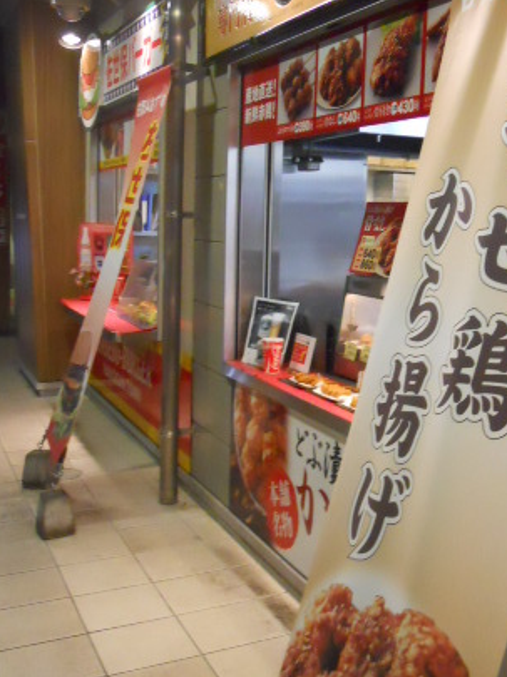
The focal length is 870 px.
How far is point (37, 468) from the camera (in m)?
4.37
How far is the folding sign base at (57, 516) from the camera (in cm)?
379.2
